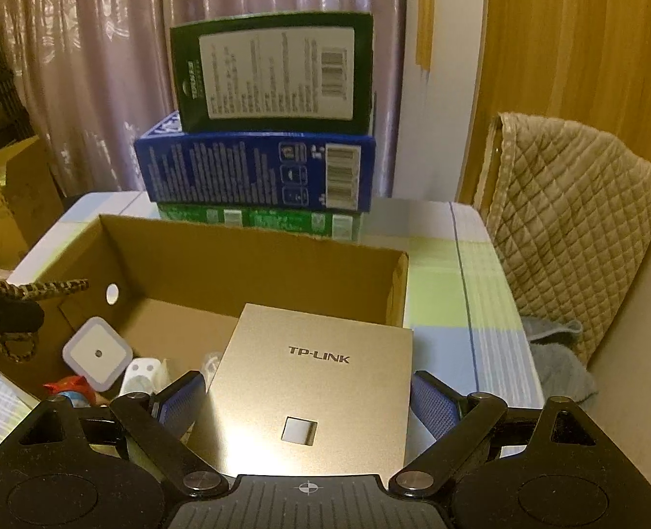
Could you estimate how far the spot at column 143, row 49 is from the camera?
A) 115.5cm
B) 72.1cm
A
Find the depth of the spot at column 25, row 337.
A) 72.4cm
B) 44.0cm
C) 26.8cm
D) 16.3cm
D
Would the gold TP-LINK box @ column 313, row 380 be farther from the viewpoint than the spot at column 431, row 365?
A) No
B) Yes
A
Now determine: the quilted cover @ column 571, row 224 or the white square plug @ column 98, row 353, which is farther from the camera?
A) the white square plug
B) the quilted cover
B
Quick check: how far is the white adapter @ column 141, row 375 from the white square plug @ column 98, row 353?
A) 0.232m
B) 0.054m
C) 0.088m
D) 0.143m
B
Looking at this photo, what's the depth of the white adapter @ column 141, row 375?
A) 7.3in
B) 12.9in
B
